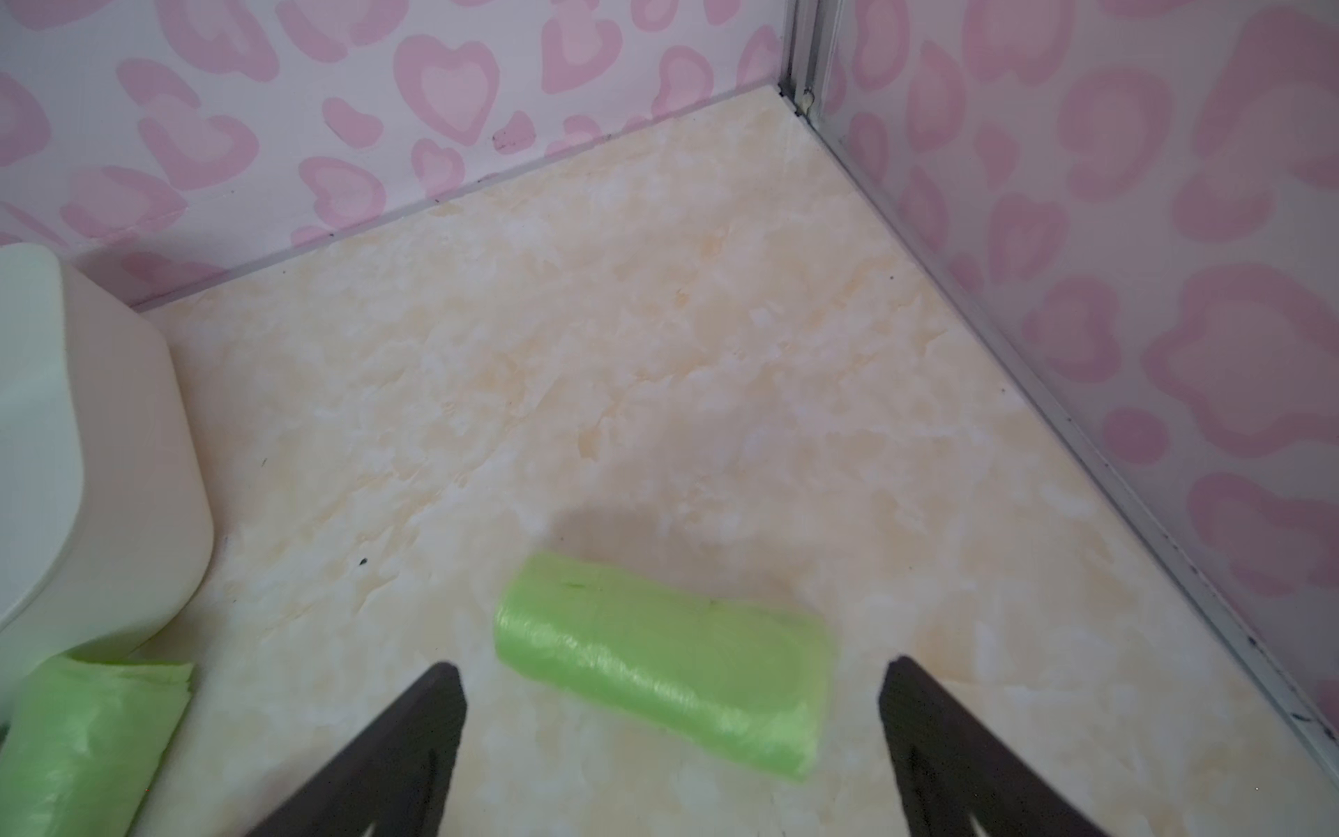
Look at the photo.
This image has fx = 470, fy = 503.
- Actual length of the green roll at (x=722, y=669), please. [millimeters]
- Around 139 millimeters.
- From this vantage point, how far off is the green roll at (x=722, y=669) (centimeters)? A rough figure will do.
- Around 19 centimeters.
